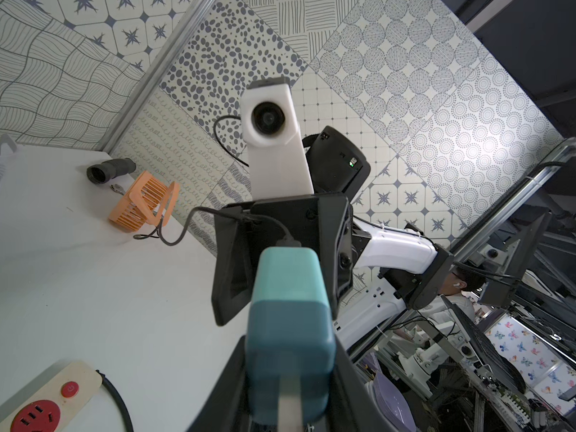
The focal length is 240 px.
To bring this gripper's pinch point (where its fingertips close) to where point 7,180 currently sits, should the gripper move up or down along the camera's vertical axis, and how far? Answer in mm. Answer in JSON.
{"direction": "up", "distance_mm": 107}

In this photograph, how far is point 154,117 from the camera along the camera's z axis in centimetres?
72.1

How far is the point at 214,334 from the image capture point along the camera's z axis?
1.686 ft

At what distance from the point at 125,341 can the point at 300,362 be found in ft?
1.386

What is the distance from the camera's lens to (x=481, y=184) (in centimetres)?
64.1

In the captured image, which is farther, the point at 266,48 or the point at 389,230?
the point at 266,48

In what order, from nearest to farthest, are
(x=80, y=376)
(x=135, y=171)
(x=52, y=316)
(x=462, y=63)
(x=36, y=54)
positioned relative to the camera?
(x=80, y=376), (x=52, y=316), (x=36, y=54), (x=462, y=63), (x=135, y=171)

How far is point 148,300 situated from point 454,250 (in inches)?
28.97

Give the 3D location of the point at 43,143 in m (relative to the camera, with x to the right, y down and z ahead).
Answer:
(-0.592, -0.166, 0.584)

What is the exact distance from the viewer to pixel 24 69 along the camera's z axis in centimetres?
46.0

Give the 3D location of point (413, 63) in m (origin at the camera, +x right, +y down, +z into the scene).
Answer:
(0.327, -0.372, 0.621)

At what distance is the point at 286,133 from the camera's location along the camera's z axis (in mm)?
174

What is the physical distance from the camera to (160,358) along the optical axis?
399 millimetres

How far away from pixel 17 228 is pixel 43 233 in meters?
0.030

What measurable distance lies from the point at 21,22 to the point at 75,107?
0.196m

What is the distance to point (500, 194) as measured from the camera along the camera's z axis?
638 millimetres

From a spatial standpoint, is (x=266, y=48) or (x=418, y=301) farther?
(x=266, y=48)

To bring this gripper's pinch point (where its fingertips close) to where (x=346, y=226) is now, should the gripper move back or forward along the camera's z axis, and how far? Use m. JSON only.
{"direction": "forward", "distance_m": 0.091}

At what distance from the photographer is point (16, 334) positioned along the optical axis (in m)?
0.295

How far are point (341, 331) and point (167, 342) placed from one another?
31.3 centimetres

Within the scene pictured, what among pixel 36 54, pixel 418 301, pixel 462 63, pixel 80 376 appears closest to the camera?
pixel 80 376

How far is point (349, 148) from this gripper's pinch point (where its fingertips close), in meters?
0.146

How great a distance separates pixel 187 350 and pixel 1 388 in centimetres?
22.7

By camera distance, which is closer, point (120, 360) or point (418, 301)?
point (120, 360)

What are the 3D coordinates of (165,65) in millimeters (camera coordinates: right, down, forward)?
(-353, -408, 693)

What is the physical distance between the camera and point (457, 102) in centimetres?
62.0

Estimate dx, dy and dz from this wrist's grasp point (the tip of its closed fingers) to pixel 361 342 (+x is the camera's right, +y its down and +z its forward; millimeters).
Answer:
(144, 184, 385)
